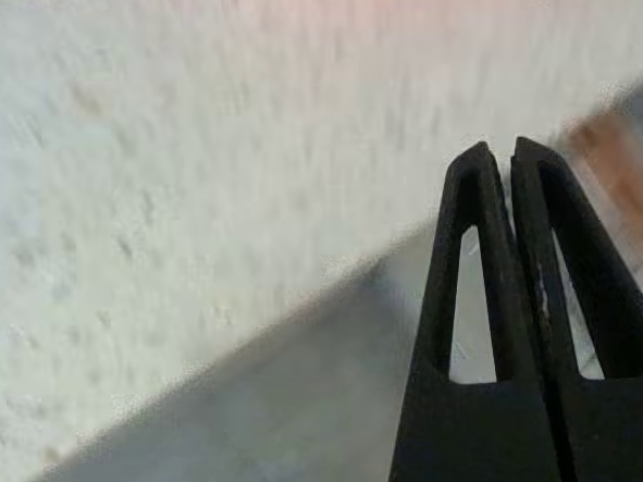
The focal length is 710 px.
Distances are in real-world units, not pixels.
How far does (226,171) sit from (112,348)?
56 millimetres

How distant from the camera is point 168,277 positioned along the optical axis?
0.205 metres

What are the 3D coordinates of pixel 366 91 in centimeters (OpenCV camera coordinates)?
(1.4, -4.6, 21.7)

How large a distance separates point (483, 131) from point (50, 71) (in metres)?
0.126

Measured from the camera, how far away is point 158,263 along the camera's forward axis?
0.676 ft

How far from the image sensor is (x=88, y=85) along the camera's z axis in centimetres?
21.5

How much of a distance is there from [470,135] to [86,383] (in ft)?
0.416

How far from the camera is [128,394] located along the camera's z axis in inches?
7.85

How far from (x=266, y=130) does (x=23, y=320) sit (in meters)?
0.081

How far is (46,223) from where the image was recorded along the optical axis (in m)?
0.208

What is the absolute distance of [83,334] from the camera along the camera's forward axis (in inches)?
7.95

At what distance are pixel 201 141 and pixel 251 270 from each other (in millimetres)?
40

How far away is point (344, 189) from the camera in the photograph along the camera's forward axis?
0.211 meters

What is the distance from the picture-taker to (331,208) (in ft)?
0.688

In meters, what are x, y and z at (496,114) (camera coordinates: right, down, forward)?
(0.055, -0.040, 0.216)

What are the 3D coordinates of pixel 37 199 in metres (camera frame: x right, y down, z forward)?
(-0.075, -0.012, 0.209)

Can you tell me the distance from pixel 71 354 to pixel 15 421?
20 millimetres

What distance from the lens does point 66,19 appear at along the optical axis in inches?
8.62
